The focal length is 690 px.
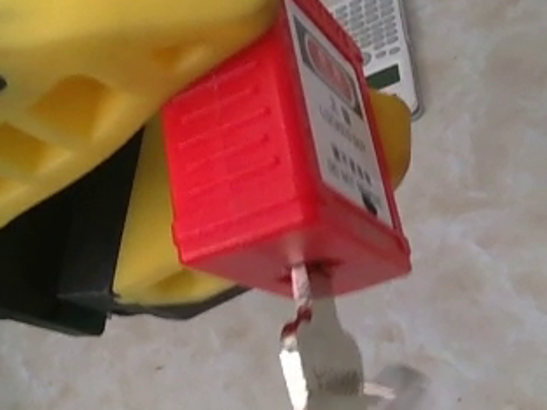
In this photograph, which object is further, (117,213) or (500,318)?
(500,318)

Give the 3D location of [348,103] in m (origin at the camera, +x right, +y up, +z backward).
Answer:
(0.012, 0.016, -0.107)

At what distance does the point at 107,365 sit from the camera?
53.2 centimetres

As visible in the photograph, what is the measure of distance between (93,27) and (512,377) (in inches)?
13.03

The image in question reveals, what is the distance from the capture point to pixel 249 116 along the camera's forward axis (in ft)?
0.282

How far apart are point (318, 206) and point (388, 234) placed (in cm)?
2.5

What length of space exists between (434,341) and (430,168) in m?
0.131

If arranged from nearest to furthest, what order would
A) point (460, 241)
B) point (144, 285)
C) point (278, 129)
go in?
point (278, 129), point (144, 285), point (460, 241)

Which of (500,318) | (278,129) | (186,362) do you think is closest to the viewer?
(278,129)

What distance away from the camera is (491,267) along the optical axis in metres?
0.400

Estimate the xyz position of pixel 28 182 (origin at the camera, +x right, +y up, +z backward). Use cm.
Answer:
(-3.5, 0.3, -10.1)

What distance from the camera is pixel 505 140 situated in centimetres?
44.9

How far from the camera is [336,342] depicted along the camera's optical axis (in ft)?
0.308

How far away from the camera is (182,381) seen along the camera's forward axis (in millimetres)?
480

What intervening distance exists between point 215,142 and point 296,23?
22 mm

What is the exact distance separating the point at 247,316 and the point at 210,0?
1.353 ft

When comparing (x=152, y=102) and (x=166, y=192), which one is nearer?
(x=152, y=102)

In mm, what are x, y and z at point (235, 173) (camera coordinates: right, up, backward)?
(-5, 4, -85)

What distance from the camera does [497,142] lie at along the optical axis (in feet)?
1.483

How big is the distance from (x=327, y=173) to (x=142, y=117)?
0.088 feet

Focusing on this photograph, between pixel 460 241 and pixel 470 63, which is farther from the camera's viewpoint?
pixel 470 63

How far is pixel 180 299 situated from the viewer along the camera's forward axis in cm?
14.2

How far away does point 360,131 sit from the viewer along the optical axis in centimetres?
10.8
